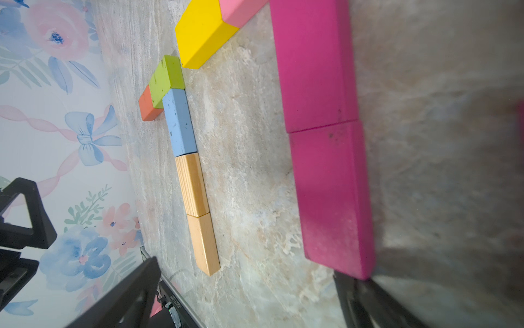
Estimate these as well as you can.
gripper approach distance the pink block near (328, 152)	0.7 cm.
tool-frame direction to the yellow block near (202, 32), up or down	Up.
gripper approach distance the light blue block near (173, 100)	12.5 cm.
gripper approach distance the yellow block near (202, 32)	8.8 cm.
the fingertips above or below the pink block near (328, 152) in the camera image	Below.
